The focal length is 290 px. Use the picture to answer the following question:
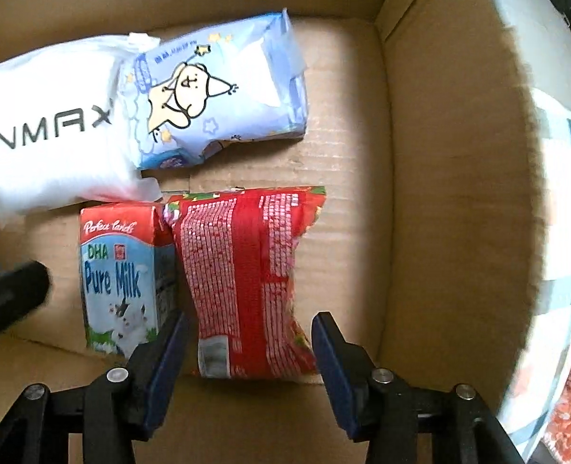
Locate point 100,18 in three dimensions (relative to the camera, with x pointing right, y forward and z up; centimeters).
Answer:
(-9.3, 10.1, 11.6)

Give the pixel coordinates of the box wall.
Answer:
(456,185)

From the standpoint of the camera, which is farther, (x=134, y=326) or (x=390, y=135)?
(x=390, y=135)

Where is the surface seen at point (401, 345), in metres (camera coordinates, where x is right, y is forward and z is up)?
(0.061, 0.135, -0.057)

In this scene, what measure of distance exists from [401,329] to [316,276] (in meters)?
0.053

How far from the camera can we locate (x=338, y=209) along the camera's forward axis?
14.7 cm

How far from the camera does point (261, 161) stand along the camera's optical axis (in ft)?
0.478

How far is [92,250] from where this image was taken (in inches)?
4.25

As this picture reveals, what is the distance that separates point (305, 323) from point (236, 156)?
9.3 cm

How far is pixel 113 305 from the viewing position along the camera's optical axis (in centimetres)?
10.9

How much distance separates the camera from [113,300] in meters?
0.109

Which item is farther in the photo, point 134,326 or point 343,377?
point 134,326

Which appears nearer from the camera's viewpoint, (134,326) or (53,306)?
(134,326)

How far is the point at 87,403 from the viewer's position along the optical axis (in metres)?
0.055

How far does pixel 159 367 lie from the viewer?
0.077 metres

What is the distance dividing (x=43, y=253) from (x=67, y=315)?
0.143 ft

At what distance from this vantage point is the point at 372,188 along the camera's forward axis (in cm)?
14.8

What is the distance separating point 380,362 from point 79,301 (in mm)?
183
